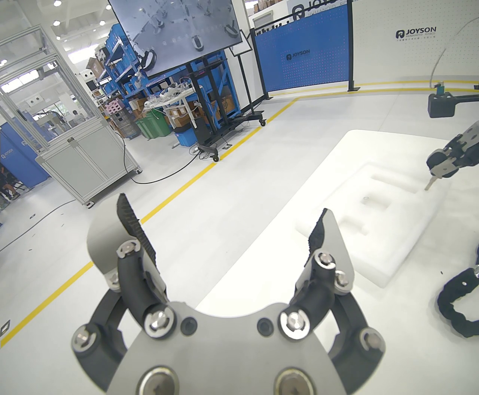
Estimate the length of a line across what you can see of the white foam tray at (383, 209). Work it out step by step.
True size ~ 19.4 cm
Opposite edges: (340, 185), (419, 238)
Size in pixels = sqrt((419 - 340)**2 + (238 - 185)**2) = 95 px
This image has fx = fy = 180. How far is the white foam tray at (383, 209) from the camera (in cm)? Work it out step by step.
Distance = focal length * true size / size in pixels = 180 * 19.4 / 95 = 36.8 cm
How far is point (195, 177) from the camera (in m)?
2.107
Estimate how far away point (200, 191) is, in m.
1.859
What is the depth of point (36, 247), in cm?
210.6
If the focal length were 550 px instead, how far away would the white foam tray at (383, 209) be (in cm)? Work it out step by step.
Distance = focal length * true size / size in pixels = 550 * 19.4 / 95 = 112.3 cm
